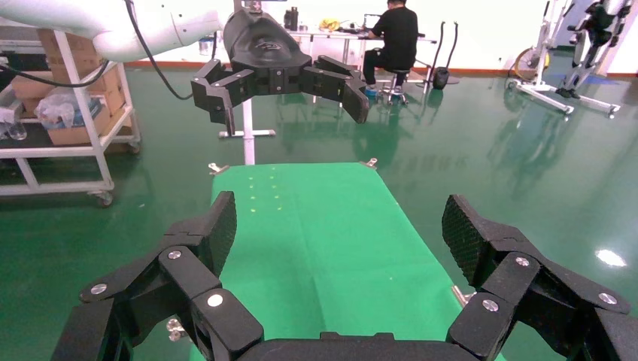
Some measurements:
1. How much is the distance from the surface at <142, 225> to the surface at <576, 189>?
Options: 0.83 m | 3.07 m | 1.60 m
3.07 m
2. How much is the distance from the surface at <424, 24> to the surface at <23, 210>?
Options: 9.24 m | 4.79 m
4.79 m
3. How much is the distance from the surface at <123, 190> to the surface at <410, 169>?
Options: 3.65 m | 2.10 m
2.10 m
4. At what distance from the camera does the surface at <424, 24> appear?
Options: 6.48 m | 4.56 m
4.56 m
5. Looking at this photo, what's the depth of the surface at <142, 225>?
Options: 1.84 m | 6.49 m | 4.26 m | 2.80 m
1.84 m
